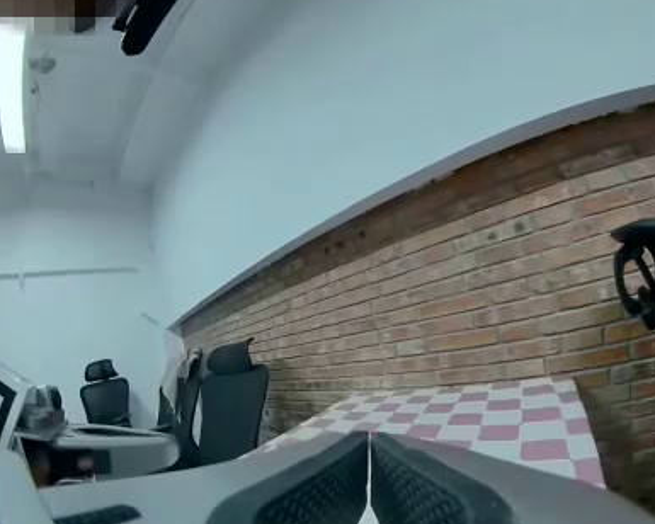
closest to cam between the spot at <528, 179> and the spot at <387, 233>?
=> The spot at <528, 179>
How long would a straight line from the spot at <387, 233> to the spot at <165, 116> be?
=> 8.0 feet
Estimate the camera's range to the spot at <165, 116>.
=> 7.0 feet
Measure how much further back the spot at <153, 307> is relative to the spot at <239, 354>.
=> 4.6 feet
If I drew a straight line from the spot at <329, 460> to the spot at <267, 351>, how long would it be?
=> 4.9 feet
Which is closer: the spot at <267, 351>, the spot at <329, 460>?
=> The spot at <329, 460>
